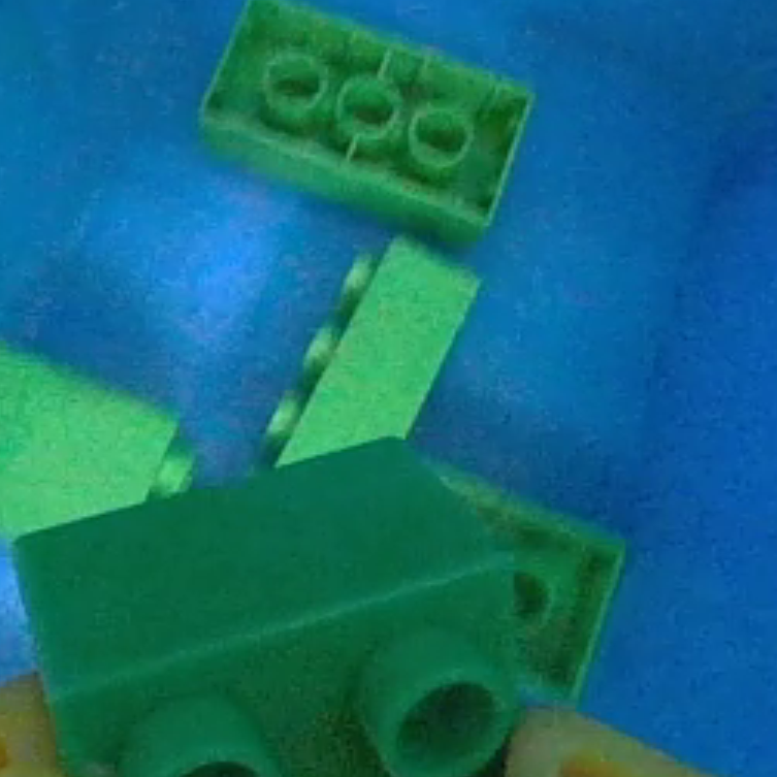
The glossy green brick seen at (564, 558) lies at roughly 9 inches from the camera.
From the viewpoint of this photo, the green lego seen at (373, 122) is 10 inches away.
